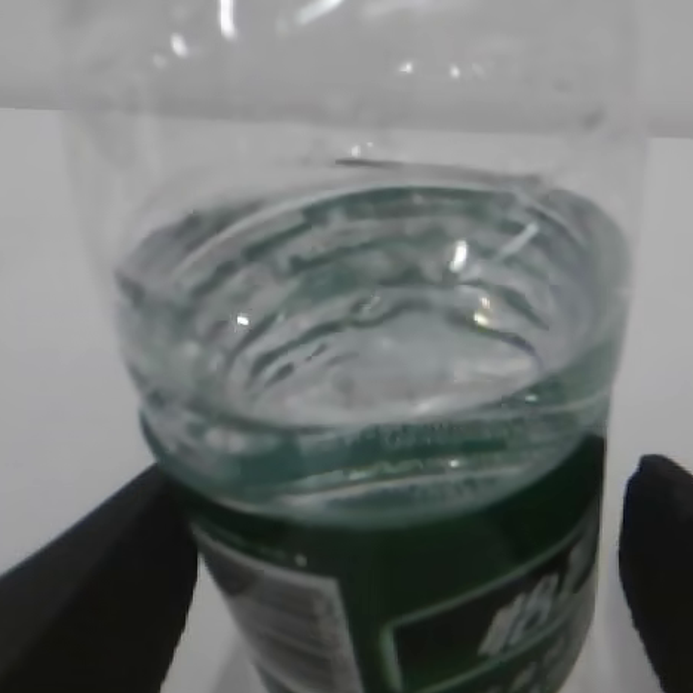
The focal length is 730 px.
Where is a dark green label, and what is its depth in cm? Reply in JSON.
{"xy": [447, 615], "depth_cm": 8.2}
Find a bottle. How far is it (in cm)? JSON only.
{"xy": [414, 533], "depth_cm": 7.3}
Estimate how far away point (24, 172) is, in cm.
35.7
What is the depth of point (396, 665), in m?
0.087
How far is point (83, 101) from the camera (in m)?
0.421
